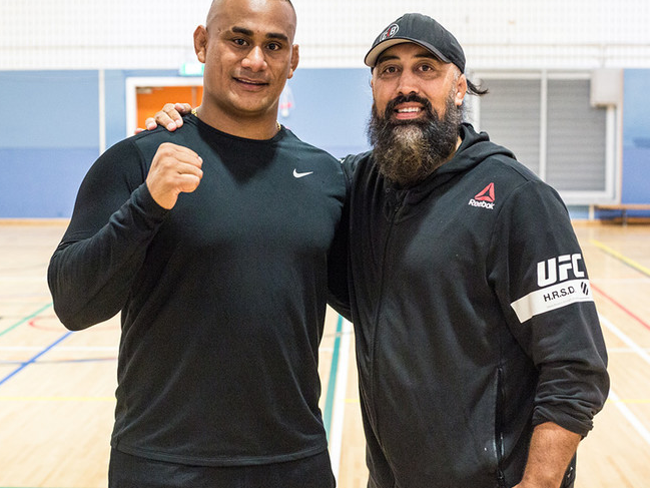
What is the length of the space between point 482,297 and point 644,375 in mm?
4648

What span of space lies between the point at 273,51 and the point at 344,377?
4348 millimetres

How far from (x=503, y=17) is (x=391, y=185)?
1310 centimetres

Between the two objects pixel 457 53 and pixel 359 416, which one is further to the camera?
pixel 359 416

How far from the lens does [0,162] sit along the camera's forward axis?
16505 mm

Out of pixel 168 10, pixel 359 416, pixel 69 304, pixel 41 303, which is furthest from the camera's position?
pixel 168 10

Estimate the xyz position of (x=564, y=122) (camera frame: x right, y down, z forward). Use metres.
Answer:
(4.23, -2.14, 15.95)

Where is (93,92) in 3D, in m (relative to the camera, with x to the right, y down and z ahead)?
(-4.06, -2.66, 16.22)

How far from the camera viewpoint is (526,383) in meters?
2.12

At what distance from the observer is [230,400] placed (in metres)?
2.09

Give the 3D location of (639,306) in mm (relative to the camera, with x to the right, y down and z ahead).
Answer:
(3092, 610, 8806)

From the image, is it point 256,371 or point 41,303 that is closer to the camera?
point 256,371

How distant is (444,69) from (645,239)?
1262 cm

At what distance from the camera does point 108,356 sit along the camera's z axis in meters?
7.15

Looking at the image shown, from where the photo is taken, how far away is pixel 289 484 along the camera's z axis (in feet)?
6.86

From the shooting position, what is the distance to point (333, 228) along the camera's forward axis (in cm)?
227

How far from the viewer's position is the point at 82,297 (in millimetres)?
1989

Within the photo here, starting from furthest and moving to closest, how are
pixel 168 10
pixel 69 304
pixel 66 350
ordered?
pixel 168 10 → pixel 66 350 → pixel 69 304

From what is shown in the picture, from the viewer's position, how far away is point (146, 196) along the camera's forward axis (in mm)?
1910

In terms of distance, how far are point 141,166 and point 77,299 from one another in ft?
1.18

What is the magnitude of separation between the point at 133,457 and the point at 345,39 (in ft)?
44.2

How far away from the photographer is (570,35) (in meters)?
14.8
